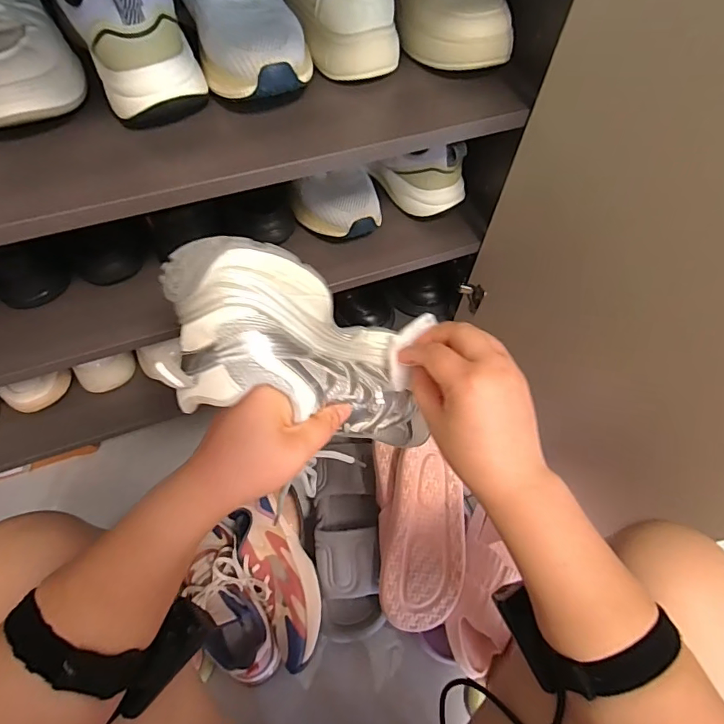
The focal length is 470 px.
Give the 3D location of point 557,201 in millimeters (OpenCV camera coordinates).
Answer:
(251, -206, 599)

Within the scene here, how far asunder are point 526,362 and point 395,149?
14.19 inches

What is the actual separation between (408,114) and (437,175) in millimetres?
113

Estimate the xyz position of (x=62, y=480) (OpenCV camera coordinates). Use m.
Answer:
(-0.520, 0.206, 0.812)

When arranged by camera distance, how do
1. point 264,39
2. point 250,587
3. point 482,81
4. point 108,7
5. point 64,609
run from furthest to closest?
point 250,587 > point 482,81 > point 264,39 > point 108,7 > point 64,609

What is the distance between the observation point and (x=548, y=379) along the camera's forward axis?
0.65m

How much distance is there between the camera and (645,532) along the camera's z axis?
1.224 feet

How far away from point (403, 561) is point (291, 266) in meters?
0.47

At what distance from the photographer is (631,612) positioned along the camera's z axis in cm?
28.0

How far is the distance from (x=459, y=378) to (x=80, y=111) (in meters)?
0.42

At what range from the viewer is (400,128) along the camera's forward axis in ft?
1.60

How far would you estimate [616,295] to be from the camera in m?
0.58

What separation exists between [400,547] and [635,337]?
399 millimetres

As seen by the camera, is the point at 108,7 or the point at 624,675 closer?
the point at 624,675

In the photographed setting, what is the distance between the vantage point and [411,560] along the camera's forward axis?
2.056ft

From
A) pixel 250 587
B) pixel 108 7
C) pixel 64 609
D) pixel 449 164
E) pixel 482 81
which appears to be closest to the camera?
pixel 64 609

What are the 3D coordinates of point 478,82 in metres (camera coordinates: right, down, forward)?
(0.124, -0.296, 0.496)

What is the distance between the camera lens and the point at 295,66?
1.377ft

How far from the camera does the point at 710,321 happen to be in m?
0.49

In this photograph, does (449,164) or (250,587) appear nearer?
(449,164)

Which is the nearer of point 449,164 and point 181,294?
point 181,294

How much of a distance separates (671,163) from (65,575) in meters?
0.66

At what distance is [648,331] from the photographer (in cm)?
55.3
